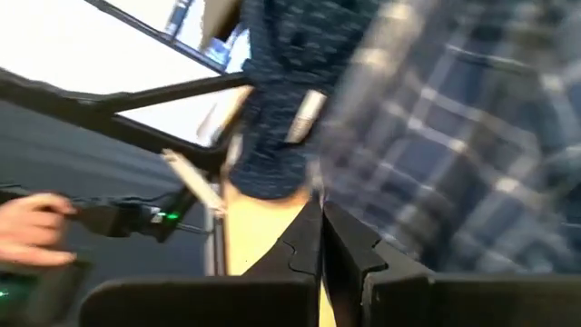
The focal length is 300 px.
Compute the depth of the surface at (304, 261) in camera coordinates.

approx. 2.5 in

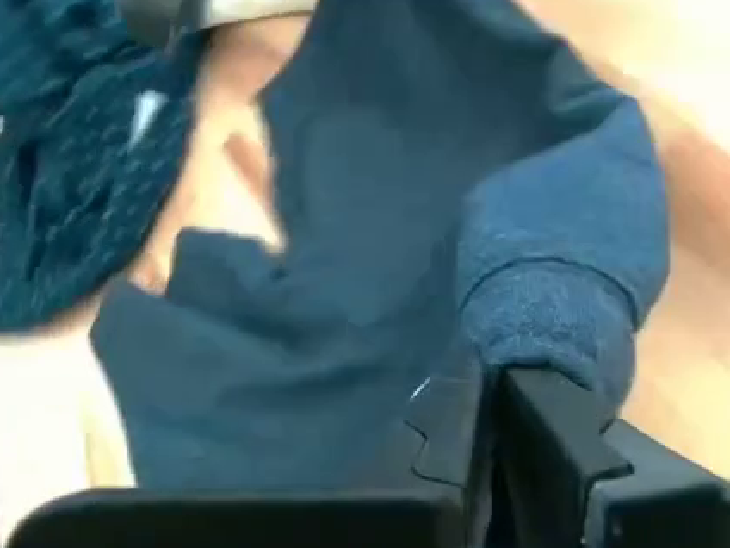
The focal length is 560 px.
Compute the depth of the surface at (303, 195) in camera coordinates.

approx. 12.9 in

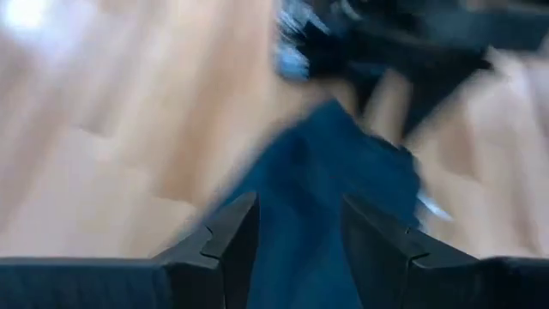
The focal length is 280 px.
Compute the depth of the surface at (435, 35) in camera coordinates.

approx. 6.0 in

